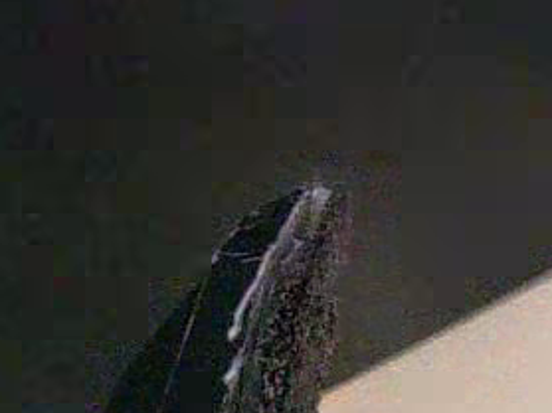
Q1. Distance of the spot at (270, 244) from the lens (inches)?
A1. Estimated at 3.7 inches.

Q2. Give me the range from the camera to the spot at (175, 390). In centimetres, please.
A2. About 7.7 centimetres from the camera.

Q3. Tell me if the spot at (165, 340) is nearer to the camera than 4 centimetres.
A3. no

